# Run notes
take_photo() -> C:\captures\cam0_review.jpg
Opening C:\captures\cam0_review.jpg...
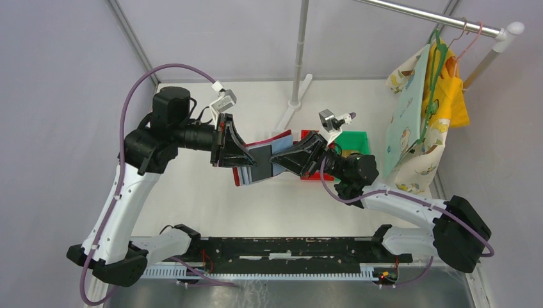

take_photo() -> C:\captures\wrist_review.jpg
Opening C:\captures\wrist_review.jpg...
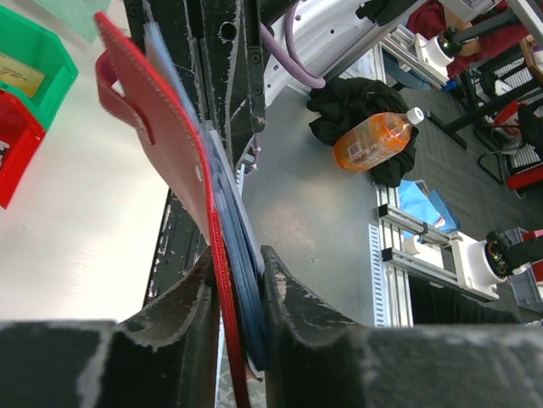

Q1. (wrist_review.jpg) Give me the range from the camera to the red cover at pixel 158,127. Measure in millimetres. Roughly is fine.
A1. The depth of the red cover at pixel 158,127 is 132 millimetres.

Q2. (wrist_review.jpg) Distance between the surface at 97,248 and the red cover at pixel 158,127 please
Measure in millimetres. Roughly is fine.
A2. Going straight from the surface at 97,248 to the red cover at pixel 158,127 covers 414 millimetres.

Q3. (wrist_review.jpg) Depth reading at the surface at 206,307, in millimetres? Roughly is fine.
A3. The range from the camera to the surface at 206,307 is 87 millimetres.

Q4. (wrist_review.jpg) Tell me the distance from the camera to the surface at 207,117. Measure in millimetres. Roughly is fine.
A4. The estimated depth of the surface at 207,117 from the camera is 168 millimetres.

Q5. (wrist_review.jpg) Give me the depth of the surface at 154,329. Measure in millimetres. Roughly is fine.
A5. The camera is separated from the surface at 154,329 by 70 millimetres.

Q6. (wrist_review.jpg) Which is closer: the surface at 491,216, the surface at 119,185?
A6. Between the surface at 491,216 and the surface at 119,185, the one that comes first in depth is the surface at 119,185.

